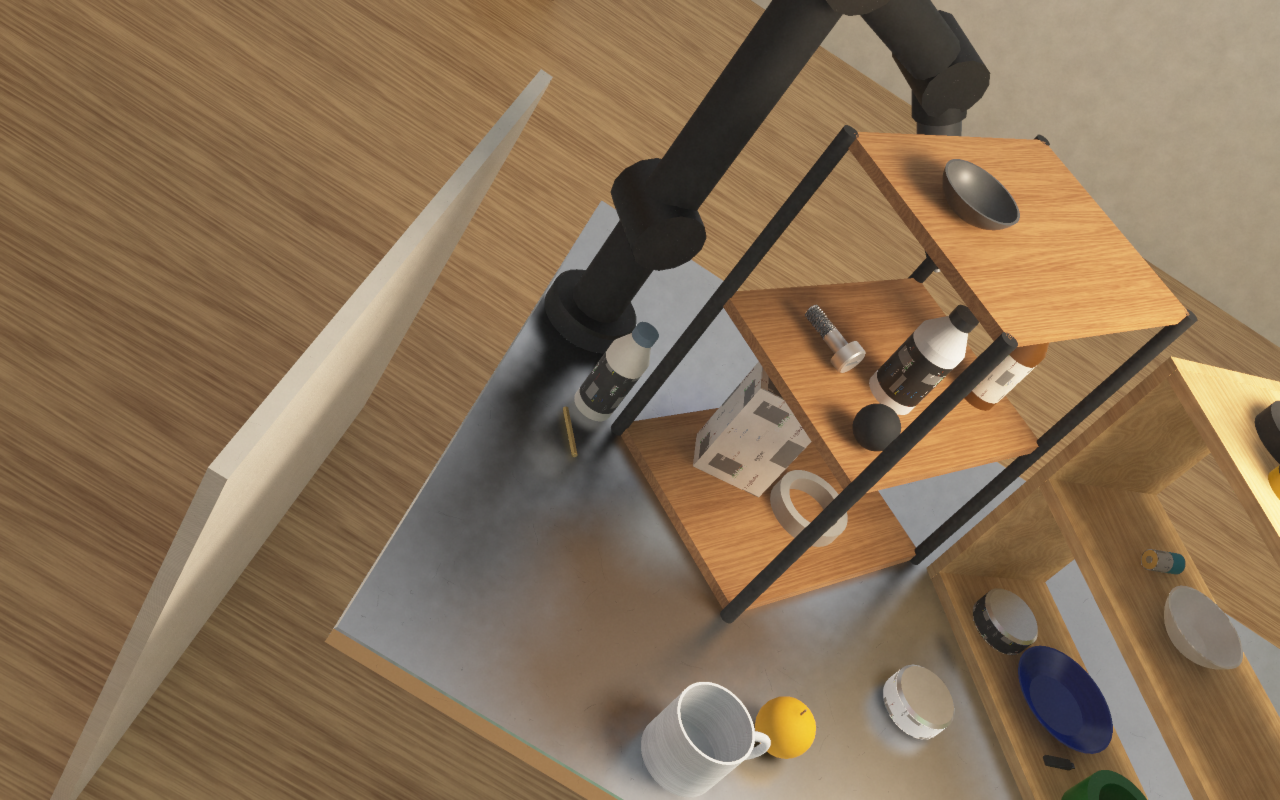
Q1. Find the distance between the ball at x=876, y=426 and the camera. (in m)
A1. approx. 1.41 metres

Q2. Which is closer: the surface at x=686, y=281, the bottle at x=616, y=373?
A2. the bottle at x=616, y=373

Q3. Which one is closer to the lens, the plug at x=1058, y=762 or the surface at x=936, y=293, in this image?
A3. the plug at x=1058, y=762

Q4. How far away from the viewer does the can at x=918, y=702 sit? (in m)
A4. approx. 1.58 metres

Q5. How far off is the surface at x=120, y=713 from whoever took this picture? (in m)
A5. approx. 1.57 metres

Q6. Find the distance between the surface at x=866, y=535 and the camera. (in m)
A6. approx. 1.76 metres

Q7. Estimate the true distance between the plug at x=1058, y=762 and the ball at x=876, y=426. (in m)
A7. approx. 0.55 metres

